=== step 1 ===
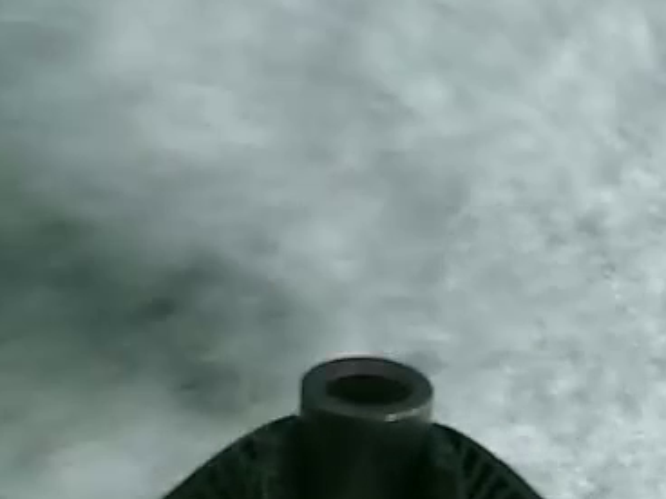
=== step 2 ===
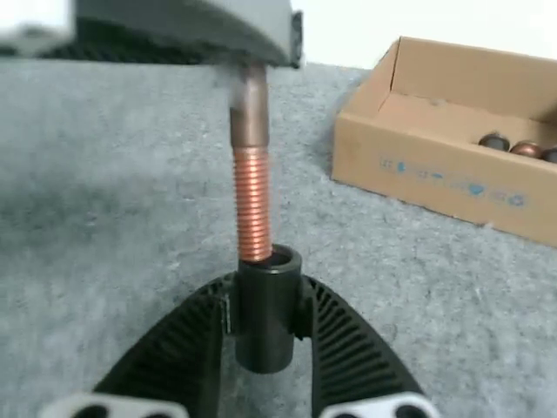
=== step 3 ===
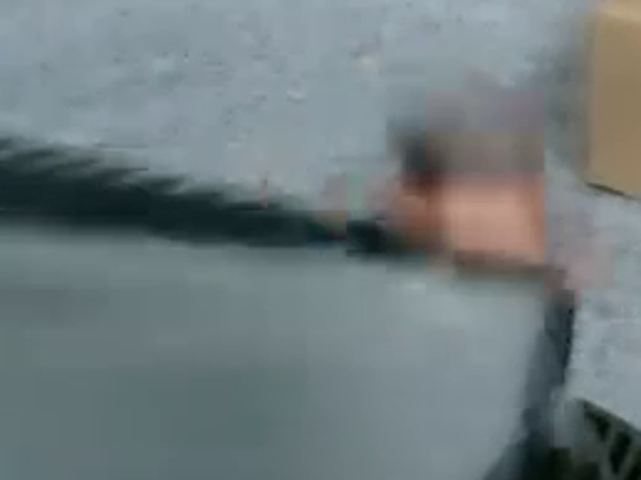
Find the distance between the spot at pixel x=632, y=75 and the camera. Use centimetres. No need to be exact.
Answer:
25cm
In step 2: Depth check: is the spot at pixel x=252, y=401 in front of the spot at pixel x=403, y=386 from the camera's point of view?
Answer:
No
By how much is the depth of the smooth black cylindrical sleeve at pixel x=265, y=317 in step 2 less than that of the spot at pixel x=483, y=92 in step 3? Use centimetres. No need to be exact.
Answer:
21cm
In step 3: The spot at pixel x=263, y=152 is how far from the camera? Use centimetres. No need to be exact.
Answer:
31cm
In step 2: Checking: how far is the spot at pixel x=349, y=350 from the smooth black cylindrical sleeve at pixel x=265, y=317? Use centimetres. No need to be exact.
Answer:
3cm
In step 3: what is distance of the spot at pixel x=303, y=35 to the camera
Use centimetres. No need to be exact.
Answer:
35cm
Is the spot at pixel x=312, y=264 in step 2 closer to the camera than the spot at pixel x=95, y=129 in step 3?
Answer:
Yes
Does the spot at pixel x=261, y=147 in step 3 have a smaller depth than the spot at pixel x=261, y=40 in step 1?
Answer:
No
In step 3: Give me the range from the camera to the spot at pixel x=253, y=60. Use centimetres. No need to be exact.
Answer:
34cm
